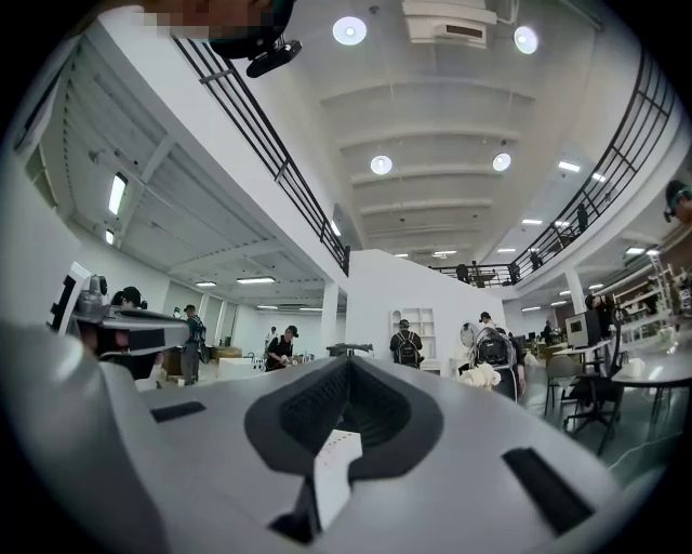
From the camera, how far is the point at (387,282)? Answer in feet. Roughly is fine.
The image puts the point at (387,282) at a depth of 14 feet.
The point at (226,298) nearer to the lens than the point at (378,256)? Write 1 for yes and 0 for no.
0
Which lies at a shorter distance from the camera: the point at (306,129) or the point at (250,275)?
Between the point at (306,129) and the point at (250,275), the one more in the foreground is the point at (306,129).
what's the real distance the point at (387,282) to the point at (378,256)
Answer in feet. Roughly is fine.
As the crow flies, the point at (387,282) to the point at (378,256) is 3 feet.
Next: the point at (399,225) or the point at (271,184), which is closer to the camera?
Of the point at (399,225) and the point at (271,184), the one in front from the camera's view is the point at (271,184).
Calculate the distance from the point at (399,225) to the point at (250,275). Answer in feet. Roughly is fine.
From the point at (399,225) to the point at (250,275) it is 23 feet.
